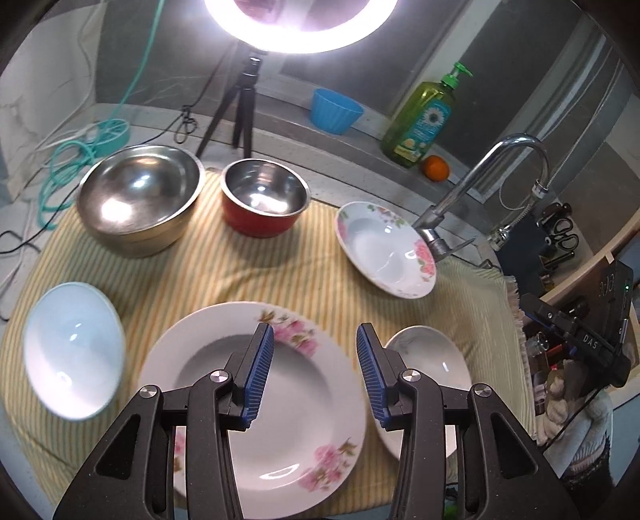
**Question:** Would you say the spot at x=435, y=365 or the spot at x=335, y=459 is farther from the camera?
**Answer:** The spot at x=435, y=365 sits farther back.

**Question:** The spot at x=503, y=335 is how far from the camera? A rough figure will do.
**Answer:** I'd say 400 millimetres.

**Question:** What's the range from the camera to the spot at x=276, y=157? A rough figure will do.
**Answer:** Looks like 467 millimetres.

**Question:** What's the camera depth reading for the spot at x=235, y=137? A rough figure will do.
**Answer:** I'd estimate 414 millimetres.

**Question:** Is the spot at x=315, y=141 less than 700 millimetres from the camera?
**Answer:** yes

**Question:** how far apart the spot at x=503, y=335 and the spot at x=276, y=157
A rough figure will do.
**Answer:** Best guess: 614 millimetres.

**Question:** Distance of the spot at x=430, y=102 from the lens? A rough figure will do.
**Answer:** Roughly 368 millimetres from the viewpoint.

